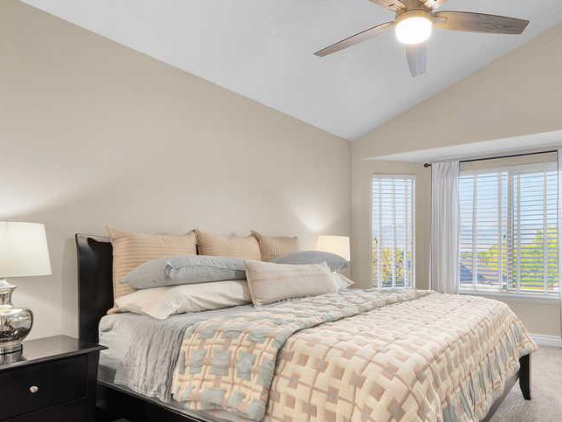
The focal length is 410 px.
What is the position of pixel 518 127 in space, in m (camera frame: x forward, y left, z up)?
(4.04, -2.53, 0.89)

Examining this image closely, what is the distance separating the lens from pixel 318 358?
61.4 inches

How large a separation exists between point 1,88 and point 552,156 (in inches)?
196

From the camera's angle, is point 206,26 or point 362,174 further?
point 362,174

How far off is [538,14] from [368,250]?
3.17 meters

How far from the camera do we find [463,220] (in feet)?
16.2

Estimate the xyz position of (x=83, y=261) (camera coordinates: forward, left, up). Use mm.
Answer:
(2876, 1255, -340)

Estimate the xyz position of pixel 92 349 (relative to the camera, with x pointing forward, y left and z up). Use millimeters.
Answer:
(2322, 985, -743)

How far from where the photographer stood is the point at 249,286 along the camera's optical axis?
2.76m

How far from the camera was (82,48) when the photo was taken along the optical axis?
3.04m

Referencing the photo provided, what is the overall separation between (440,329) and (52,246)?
94.6 inches

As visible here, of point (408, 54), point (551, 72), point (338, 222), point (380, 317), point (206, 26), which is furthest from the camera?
point (338, 222)

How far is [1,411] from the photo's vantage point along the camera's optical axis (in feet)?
6.66

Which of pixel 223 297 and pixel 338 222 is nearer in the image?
pixel 223 297

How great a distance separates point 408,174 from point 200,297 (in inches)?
145

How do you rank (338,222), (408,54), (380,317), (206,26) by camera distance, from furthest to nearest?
(338,222) > (206,26) > (408,54) > (380,317)

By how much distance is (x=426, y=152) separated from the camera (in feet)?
15.9

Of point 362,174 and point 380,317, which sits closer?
point 380,317

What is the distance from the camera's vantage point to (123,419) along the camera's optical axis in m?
2.87

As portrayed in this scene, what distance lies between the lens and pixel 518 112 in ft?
13.3

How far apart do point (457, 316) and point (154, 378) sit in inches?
65.9

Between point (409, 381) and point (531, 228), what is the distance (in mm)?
4027

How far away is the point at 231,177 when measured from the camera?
154 inches
